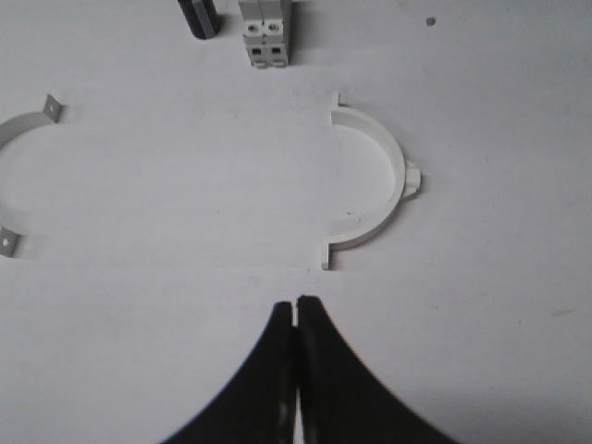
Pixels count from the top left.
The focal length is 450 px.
the white breaker side relative to gripper (left/right) = left
the dark cylinder side relative to gripper (left/right) = left
the white breaker forward distance from tips along the approach axis (cm) = 32
the dark cylinder camera distance (cm) = 43
